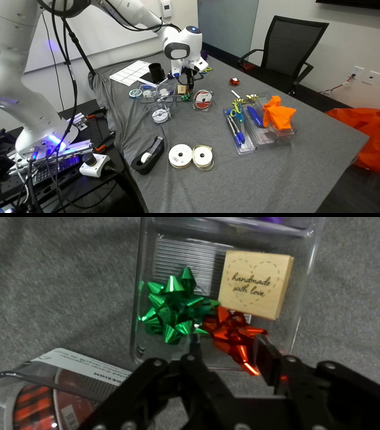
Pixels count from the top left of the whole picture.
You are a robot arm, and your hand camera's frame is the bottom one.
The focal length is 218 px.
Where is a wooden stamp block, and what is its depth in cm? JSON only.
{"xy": [255, 283], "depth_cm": 17.8}
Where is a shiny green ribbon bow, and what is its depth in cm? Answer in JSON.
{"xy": [175, 308], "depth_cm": 17.8}
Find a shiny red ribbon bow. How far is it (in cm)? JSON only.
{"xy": [231, 331], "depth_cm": 17.6}
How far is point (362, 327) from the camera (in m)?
0.26
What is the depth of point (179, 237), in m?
0.20
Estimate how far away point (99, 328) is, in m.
0.21
